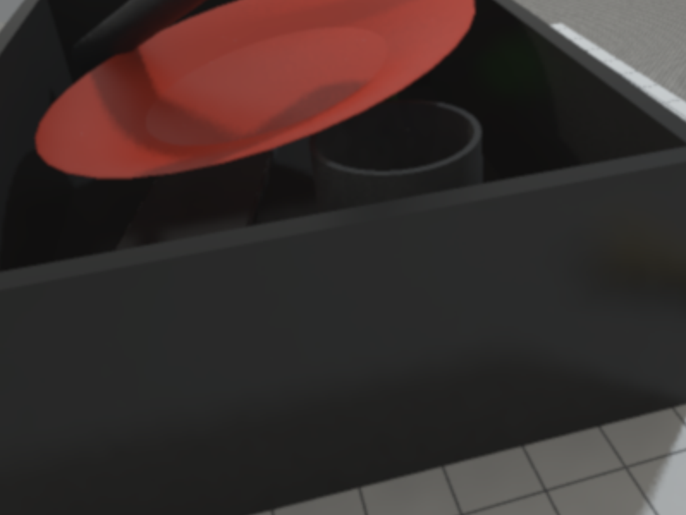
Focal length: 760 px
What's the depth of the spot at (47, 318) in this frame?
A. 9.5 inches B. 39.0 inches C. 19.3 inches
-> A
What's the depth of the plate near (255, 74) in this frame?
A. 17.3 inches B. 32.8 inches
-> A
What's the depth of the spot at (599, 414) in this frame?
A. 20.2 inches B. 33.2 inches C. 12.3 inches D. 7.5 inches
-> C
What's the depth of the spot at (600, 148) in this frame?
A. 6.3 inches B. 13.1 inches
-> B
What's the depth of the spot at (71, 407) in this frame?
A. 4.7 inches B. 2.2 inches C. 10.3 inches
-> C
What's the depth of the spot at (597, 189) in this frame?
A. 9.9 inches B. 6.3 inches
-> A
